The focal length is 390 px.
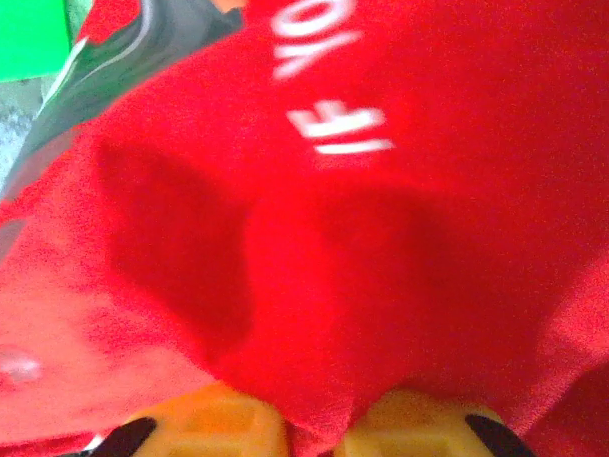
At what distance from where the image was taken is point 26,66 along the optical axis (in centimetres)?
39.7

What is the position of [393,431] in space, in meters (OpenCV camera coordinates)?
(0.014, 0.031, 0.060)

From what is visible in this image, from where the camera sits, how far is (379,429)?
6.1 centimetres

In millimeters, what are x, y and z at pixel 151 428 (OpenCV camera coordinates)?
(-24, 32, 62)

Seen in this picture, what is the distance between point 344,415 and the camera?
0.065m

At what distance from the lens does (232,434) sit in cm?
6.0

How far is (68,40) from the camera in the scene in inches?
15.71

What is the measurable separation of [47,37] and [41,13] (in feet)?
0.071

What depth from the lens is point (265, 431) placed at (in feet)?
0.204

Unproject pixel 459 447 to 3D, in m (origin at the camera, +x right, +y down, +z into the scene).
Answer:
(0.023, 0.033, 0.058)

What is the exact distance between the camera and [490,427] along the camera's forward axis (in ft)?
0.198

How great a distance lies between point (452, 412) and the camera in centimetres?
6.5

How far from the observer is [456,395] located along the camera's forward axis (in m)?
0.070
